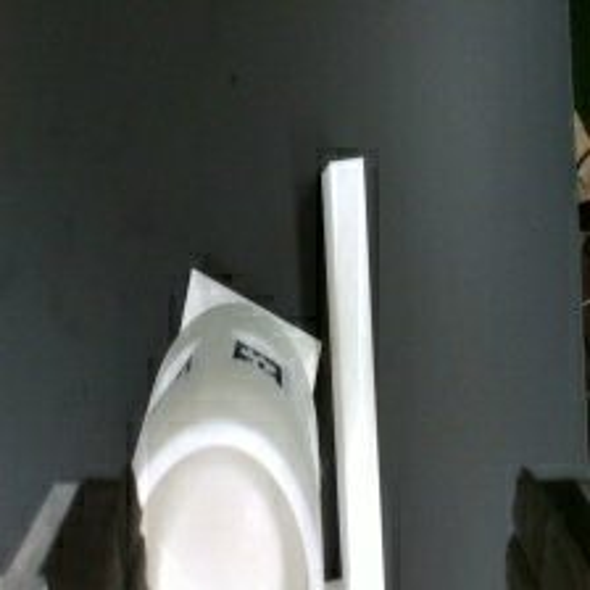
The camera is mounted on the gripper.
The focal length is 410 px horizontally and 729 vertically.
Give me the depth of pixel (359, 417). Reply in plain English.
Roughly 24.4 cm.
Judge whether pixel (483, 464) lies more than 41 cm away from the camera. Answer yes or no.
No.
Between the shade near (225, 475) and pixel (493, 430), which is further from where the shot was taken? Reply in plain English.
Pixel (493, 430) is more distant.
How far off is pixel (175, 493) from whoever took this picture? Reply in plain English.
Close to 13.2 cm.
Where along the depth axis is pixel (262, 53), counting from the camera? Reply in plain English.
I'd estimate 26.7 cm.
